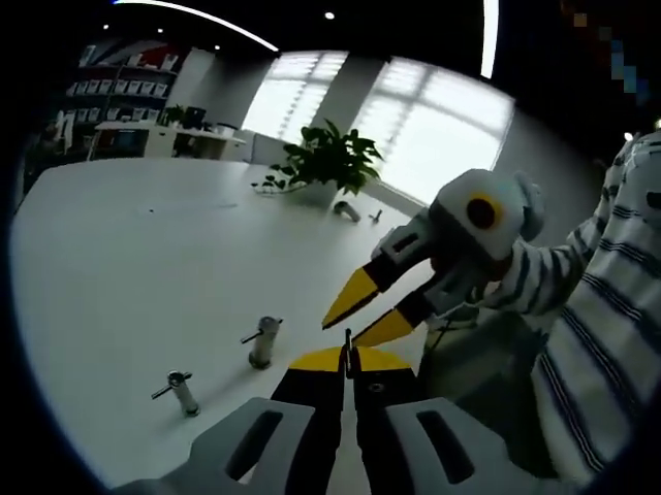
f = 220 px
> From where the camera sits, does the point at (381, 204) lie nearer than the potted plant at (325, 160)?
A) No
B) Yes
A
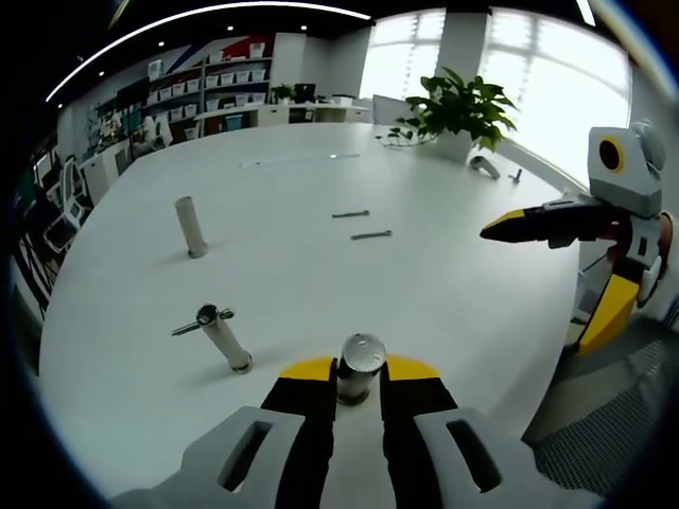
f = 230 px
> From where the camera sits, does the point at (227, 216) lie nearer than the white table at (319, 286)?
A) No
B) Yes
A
